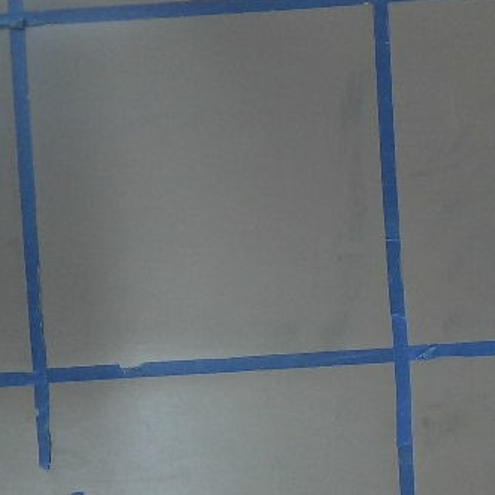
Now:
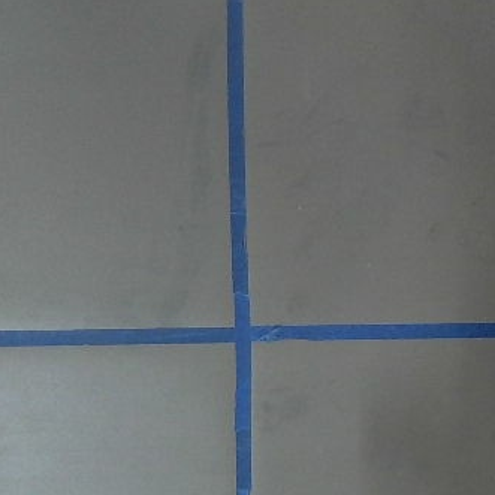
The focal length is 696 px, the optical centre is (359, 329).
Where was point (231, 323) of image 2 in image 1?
[389, 344]
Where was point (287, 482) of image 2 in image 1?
[449, 494]
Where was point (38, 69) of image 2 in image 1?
[207, 120]
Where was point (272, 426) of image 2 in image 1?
[433, 441]
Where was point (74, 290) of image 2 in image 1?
[245, 320]
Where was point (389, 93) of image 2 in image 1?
out of view
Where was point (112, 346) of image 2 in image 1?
[281, 370]
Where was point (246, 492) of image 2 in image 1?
out of view
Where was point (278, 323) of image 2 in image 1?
[434, 342]
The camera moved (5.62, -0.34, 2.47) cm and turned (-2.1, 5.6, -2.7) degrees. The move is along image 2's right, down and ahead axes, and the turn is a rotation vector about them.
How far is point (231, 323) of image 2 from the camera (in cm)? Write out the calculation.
In image 1: (389, 344)
Lens distortion: small
Corrected for the turn = (389, 344) rotated by (2.1, -5.6, 2.7) degrees = (321, 318)
Shift in x = 321 - 231 = 90 px
Pixels from centre = 321 - 359 = -38 px
Depth = (focal length · move right - pixels from centre · move ahead) / shift = (696 · 5.62 - (-38) · 2.47) / 90 = (3911.52 - (-93.86)) / 90 = 4005.38 / 90 = 44.5 cm
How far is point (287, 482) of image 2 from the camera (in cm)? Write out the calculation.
In image 1: (449, 494)
Lens distortion: small
Corrected for the turn = (449, 494) rotated by (2.1, -5.6, 2.7) degrees = (373, 469)
Shift in x = 373 - 287 = 86 px
Pixels from centre = 373 - 359 = 14 px
Depth = (focal length · move right - pixels from centre · move ahead) / shift = (696 · 5.62 - 14 · 2.47) / 86 = (3911.52 - 34.58) / 86 = 3876.94 / 86 = 45.1 cm
